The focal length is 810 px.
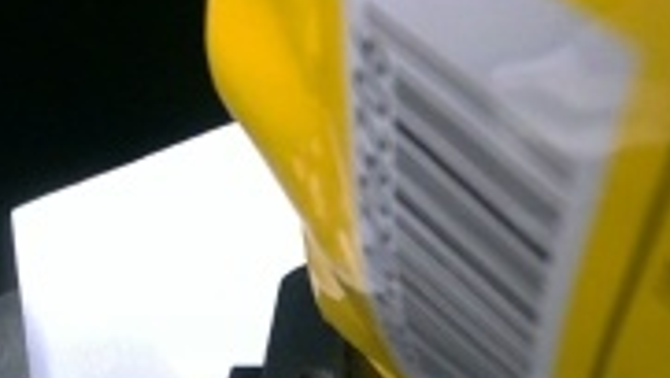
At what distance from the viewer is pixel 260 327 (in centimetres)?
28.7

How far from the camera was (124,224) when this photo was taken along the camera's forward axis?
35.7cm

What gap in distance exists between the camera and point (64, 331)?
31.0 centimetres

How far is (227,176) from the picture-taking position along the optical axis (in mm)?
368

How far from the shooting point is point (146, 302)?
1.022 ft

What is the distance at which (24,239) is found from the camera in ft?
1.20

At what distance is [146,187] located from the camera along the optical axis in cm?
37.5

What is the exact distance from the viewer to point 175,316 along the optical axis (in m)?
0.30
